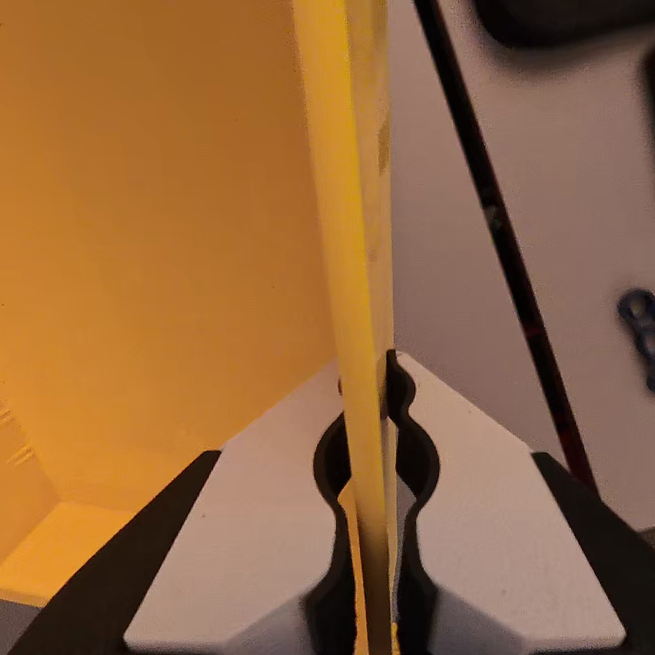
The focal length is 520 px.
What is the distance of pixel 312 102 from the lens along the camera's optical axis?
71mm

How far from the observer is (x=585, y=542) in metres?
0.069

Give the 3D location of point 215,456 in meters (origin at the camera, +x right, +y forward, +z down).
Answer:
(-0.020, 0.094, 0.024)

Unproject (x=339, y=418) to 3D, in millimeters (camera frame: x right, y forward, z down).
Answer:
(3, 101, 19)

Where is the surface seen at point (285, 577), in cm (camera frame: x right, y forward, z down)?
(-0.6, 6.8, 3.5)

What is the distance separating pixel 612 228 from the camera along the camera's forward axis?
375 mm

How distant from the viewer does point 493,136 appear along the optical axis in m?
0.380

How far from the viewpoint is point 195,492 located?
0.085m

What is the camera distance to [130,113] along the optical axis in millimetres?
166

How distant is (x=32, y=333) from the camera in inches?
8.45

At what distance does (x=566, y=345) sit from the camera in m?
0.388

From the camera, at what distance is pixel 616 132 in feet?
1.209

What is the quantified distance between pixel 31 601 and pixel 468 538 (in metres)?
0.225
